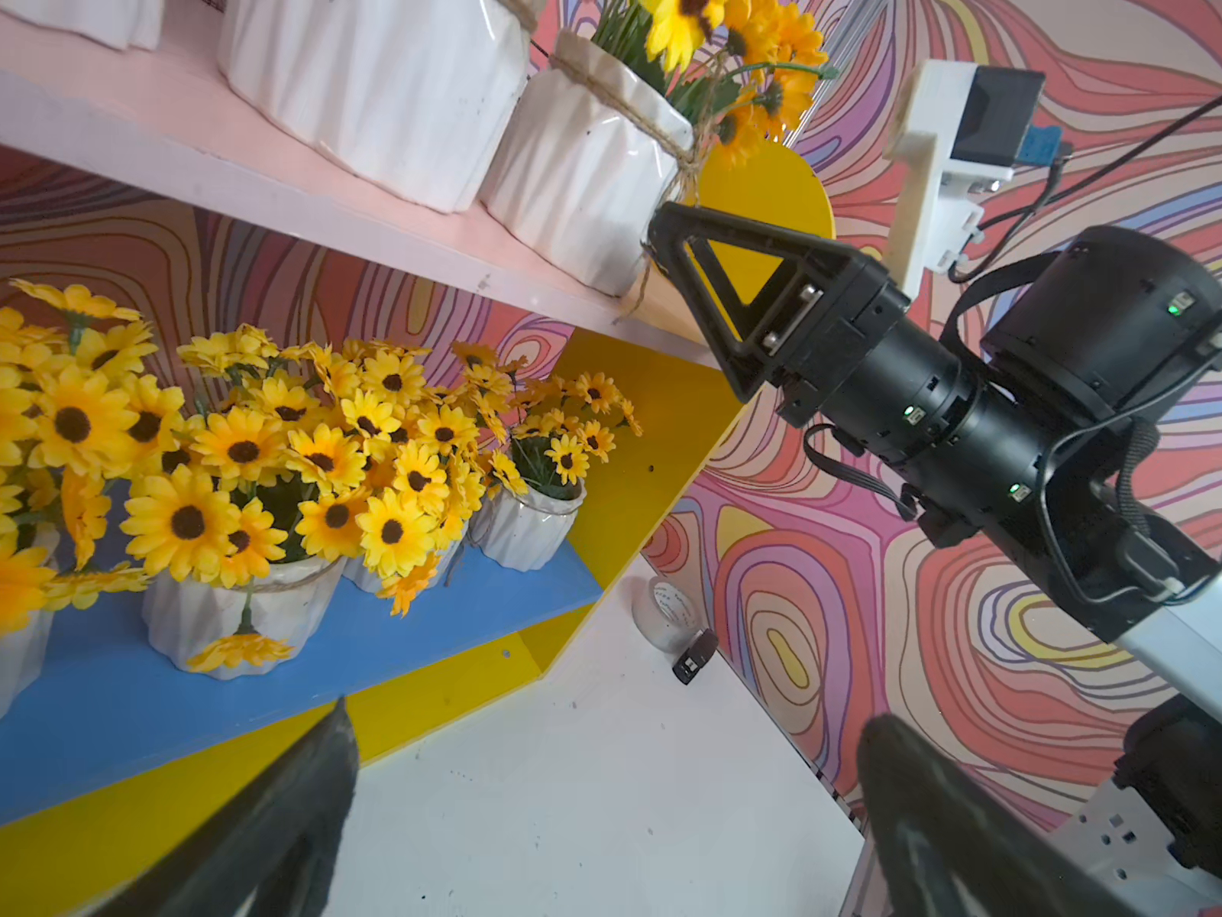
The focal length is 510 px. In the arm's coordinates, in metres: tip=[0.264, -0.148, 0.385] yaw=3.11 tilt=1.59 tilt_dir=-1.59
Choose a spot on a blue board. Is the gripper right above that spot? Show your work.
Blue board: pixel (109, 714)
Spot straight below the gripper: below the image
Gap right in the image ≈ -0.134 m
Gap up in the image ≈ 0.105 m
Image right, in the arm's axes = (cos(yaw), sin(yaw)) = (cos(3.11), sin(3.11)) = (-1.000, 0.032)
Image up, in the arm's axes = (-sin(yaw), cos(yaw)) = (-0.032, -1.000)
Move = gap right × image right + gap up × image up = -0.134 × (-1.000, 0.032) + 0.105 × (-0.032, -1.000) = (0.131, -0.109) m
New position = tip + move = (0.264, -0.148) + (0.131, -0.109) = (0.395, -0.257) m
Distance to move = √(0.131² + (-0.109)²) = 0.170 m
Lined up (within 0.02 m)? 0.170 ≥ 0.02, so no
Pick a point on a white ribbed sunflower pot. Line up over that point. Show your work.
White ribbed sunflower pot: pixel (389, 81)
Spot straight below the gripper: below the image
Gap right in the image ≈ -0.117 m
Gap up in the image ≈ 0.124 m
Image right, in the arm's axes = (cos(yaw), sin(yaw)) = (cos(3.11), sin(3.11)) = (-1.000, 0.032)
Image up, in the arm's axes = (-sin(yaw), cos(yaw)) = (-0.032, -1.000)
Move = gap right × image right + gap up × image up = -0.117 × (-1.000, 0.032) + 0.124 × (-0.032, -1.000) = (0.113, -0.128) m
New position = tip + move = (0.264, -0.148) + (0.113, -0.128) = (0.377, -0.276) m
Distance to move = √(0.113² + (-0.128)²) = 0.171 m
Lined up before moving (within 0.02 m)? 0.171 ≥ 0.02, so no
